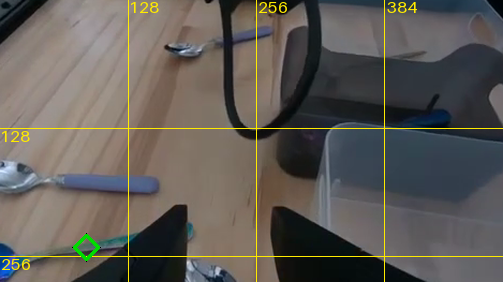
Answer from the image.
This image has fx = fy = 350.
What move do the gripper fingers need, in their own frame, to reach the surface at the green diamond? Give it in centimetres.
11 left, 10 down and 15 forward
